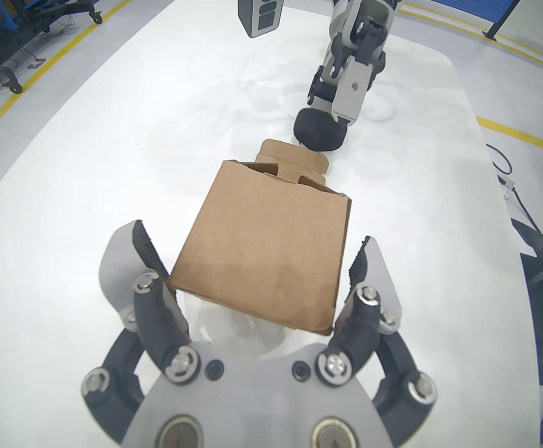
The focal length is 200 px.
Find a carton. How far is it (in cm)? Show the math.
Pixel: (263, 245)
Endpoints: (201, 206), (342, 252)
Size in the image = sqrt((342 - 201)^2 + (252 - 206)^2) = 148 px
Real size ≈ 8.3 cm
Distance from the camera = focal length * real size / size in the image = 200 * 8.3 / 148 = 11.2 cm
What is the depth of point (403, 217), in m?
0.219
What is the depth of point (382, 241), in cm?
20.4
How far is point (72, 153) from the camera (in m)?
0.218
